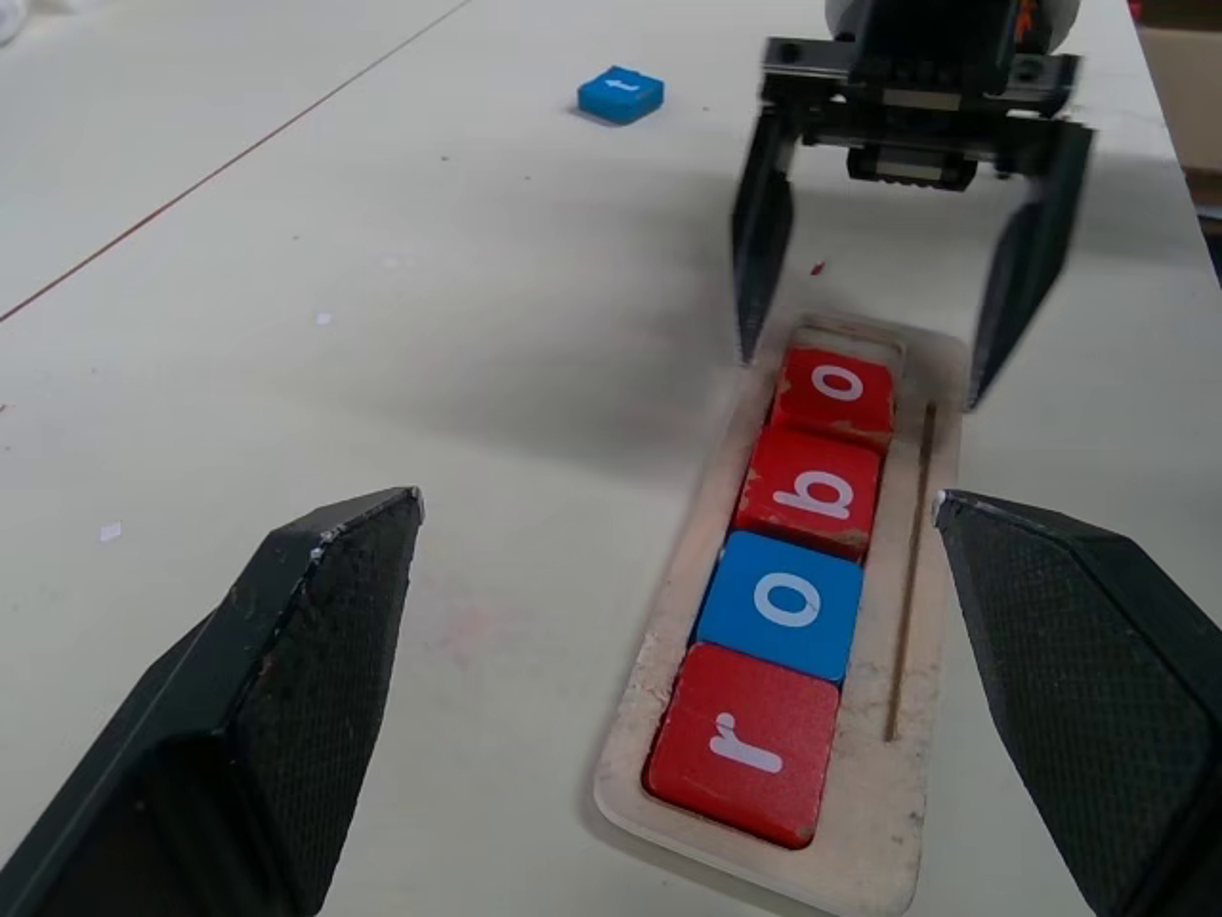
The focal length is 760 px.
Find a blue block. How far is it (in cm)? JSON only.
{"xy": [783, 600], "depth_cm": 16.2}
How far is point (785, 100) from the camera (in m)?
0.21
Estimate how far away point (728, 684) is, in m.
0.15
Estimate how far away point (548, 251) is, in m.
0.28
